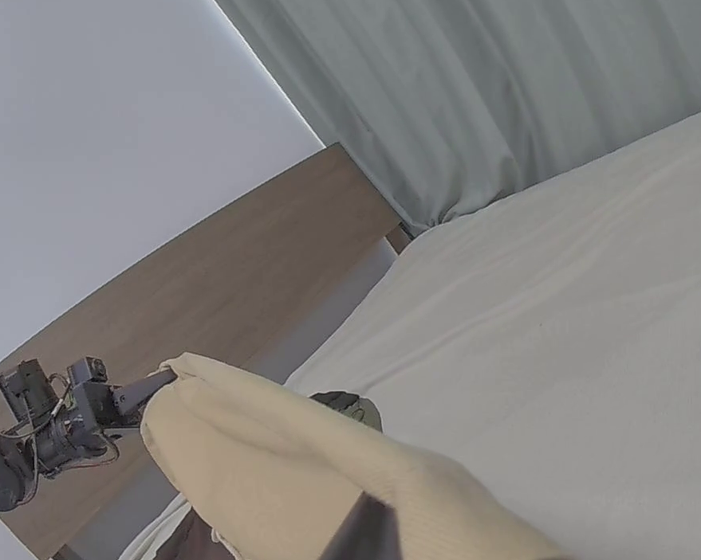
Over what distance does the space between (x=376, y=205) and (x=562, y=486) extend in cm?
129.5

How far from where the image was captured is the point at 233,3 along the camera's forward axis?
1374 millimetres

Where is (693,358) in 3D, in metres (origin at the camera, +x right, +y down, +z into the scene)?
(0.315, 0.081, 0.303)

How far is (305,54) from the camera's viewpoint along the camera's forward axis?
137.7 cm

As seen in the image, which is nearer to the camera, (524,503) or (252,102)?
(524,503)

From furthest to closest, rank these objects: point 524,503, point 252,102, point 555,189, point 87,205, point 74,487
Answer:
point 252,102
point 87,205
point 555,189
point 74,487
point 524,503

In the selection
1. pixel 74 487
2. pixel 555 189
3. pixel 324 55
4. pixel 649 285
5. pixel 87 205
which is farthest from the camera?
pixel 324 55

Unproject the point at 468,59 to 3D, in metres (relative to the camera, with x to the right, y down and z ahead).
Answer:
(0.326, -0.635, 1.055)

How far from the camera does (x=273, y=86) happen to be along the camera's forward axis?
1.529 metres

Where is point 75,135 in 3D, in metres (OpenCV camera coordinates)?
(-0.838, -0.411, 1.096)

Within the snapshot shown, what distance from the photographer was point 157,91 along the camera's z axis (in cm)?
126.6

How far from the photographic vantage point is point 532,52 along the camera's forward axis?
0.939 meters

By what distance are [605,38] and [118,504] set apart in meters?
1.624

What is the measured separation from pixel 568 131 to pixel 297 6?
39.17 inches

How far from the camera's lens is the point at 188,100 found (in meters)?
1.322

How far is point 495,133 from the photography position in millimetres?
1127

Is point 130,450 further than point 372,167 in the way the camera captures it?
No

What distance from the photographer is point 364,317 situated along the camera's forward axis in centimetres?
112.4

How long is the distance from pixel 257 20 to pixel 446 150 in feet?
2.825

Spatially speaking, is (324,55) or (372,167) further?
(372,167)

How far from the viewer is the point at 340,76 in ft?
4.414

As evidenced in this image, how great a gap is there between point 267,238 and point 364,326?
0.428 metres

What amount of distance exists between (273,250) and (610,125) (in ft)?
3.415
